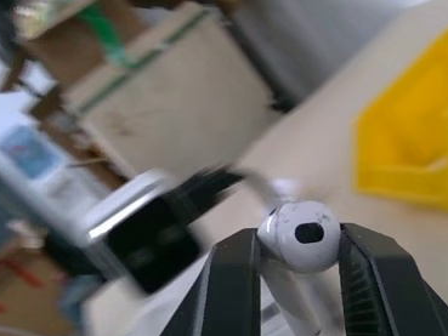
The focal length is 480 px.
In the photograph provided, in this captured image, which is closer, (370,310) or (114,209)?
(370,310)

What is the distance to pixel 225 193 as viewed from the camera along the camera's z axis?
0.233m

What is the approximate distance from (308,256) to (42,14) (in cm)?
102.4

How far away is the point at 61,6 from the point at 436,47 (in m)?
0.796

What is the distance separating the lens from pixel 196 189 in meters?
0.224

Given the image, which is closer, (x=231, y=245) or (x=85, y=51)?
(x=231, y=245)

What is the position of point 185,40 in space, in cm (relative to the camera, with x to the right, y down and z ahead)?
(-7.7, -25.9, 102.4)

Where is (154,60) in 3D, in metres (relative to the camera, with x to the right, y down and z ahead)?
(-0.137, -0.214, 1.015)

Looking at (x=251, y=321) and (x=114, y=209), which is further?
(x=114, y=209)

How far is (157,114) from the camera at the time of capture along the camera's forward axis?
1029 mm

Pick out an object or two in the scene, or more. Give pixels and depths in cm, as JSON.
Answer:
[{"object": "earbud", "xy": [297, 242], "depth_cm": 9.5}]

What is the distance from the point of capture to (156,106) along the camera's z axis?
1.026 m

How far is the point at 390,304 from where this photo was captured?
6.5 centimetres

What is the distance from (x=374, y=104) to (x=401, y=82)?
0.107 ft

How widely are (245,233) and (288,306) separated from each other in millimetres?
31

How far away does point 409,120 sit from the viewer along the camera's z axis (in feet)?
1.314

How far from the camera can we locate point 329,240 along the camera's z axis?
0.095 m

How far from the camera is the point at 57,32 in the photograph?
0.997 meters
